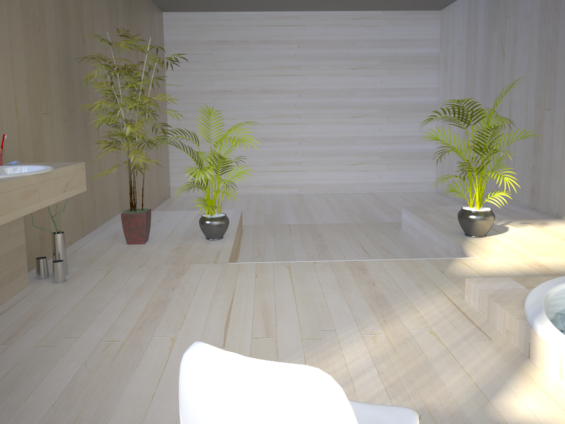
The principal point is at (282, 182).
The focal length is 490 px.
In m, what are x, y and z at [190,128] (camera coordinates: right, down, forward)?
(-1.55, -0.90, 8.18)

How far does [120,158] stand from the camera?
18.0ft

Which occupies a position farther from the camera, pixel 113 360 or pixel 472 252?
pixel 472 252

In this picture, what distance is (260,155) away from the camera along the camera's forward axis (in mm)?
8284

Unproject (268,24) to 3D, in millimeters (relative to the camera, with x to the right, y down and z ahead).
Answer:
(-222, -2592, 8010)

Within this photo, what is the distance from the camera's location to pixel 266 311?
2.62 metres

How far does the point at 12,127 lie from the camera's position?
3.16m

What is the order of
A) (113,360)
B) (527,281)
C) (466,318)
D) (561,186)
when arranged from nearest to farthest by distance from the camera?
(113,360) < (466,318) < (527,281) < (561,186)

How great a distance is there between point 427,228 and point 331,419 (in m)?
4.24

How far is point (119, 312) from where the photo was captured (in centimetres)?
262

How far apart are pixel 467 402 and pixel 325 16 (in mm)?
7177

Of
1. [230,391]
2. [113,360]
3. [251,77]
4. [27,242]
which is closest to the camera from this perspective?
[230,391]

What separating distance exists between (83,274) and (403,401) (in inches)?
92.1

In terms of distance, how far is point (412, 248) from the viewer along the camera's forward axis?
15.8 ft

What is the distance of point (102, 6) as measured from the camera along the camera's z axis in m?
4.98

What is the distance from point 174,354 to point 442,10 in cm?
753

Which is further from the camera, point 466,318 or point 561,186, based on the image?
point 561,186

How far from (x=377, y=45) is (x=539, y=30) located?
322 centimetres

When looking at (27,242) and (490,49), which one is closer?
(27,242)

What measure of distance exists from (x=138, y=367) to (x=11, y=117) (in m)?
1.99

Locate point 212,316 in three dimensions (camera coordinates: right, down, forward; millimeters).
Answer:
(-369, 700, 2565)

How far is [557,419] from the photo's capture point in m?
1.66

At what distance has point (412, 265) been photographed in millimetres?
3382
